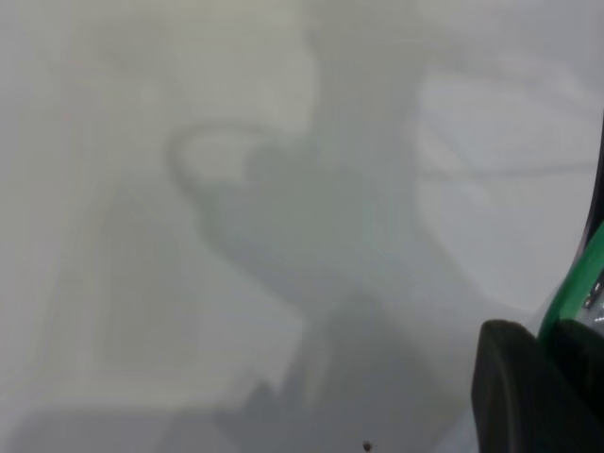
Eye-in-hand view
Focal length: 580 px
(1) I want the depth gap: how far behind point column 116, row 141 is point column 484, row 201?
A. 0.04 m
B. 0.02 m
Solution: A. 0.04 m
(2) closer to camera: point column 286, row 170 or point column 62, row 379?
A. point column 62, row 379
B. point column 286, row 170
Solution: A. point column 62, row 379
